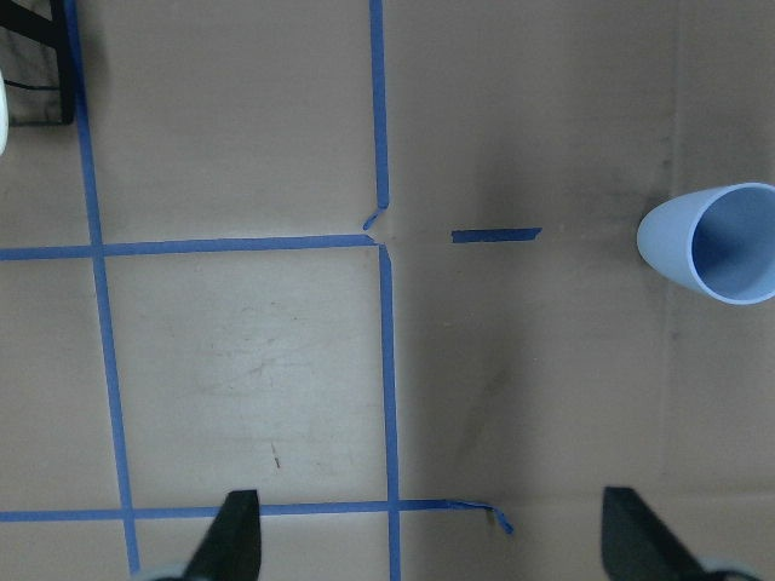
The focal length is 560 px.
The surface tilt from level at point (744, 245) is 86°.
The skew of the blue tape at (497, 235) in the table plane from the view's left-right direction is 2°.
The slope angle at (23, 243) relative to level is 0°.
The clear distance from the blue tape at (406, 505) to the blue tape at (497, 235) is 23.0 centimeters.
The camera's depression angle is 81°.
